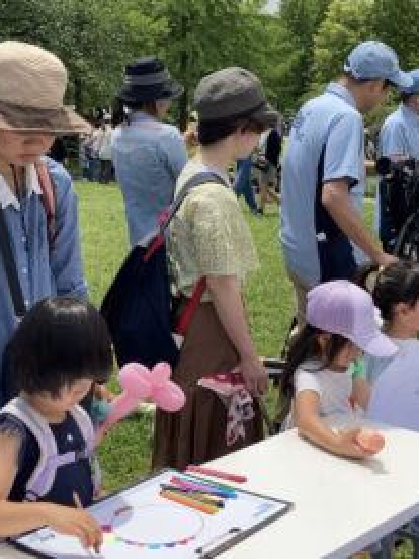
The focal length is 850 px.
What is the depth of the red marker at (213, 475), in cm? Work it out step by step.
Opposite edges: (187, 467), (247, 481)
True size across the view ≈ 15.3 cm
Size in pixels = √((247 - 187)² + (481 - 467)²) = 62 px
Depth = focal length · true size / size in pixels = 850 · 15.3 / 62 = 209.8 cm
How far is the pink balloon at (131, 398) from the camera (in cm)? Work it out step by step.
Opposite edges: (94, 432), (185, 394)
True size across the view ≈ 23.5 cm
Size in pixels = √((185 - 94)² + (432 - 394)²) = 99 px
Depth = focal length · true size / size in pixels = 850 · 23.5 / 99 = 201.8 cm
